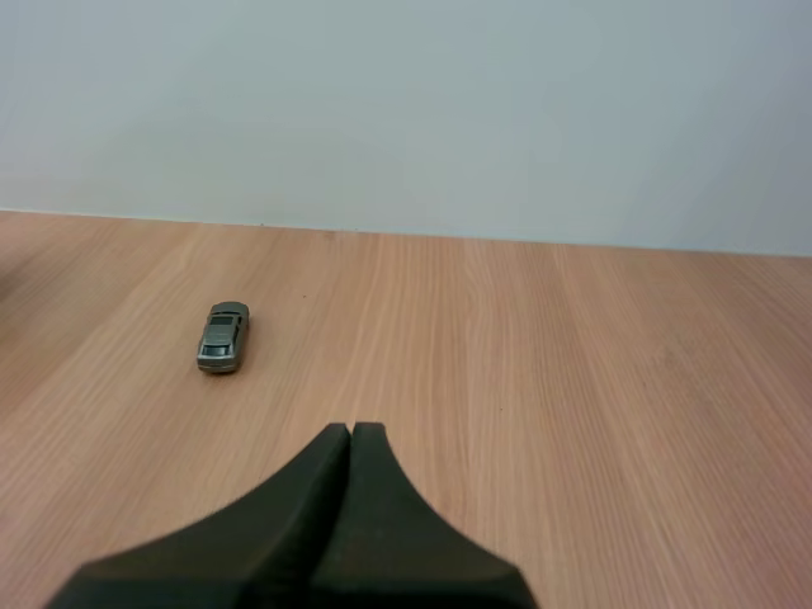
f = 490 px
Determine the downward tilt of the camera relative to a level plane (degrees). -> 34
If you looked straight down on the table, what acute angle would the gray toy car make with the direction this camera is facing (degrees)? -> 8
